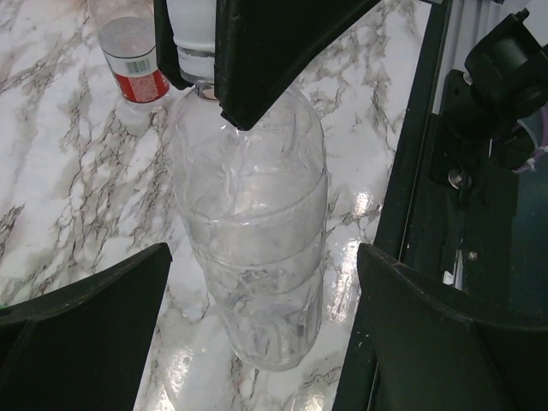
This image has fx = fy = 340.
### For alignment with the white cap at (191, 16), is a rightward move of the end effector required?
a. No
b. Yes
a

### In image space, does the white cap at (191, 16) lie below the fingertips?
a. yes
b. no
b

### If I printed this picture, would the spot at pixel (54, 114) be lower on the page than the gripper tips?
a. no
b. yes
a

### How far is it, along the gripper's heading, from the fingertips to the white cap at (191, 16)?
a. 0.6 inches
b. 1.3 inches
a

